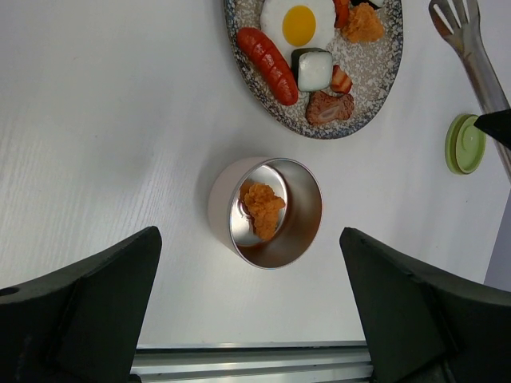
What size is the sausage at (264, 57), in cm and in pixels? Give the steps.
Physical size ≈ 9.2 cm
Edge pixels: (244, 28), (296, 101)
Size in the image = √((296 - 244)² + (101 - 28)²) = 90 px
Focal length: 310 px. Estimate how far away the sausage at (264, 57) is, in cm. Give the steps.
Depth = focal length · physical size / size in the image = 310 · 9.2 / 90 = 31.7 cm
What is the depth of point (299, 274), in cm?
42.5
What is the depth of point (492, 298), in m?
0.06
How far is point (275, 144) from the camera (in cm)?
37.5
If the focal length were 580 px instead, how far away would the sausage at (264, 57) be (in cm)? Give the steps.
Depth = focal length · physical size / size in the image = 580 · 9.2 / 90 = 59.3 cm
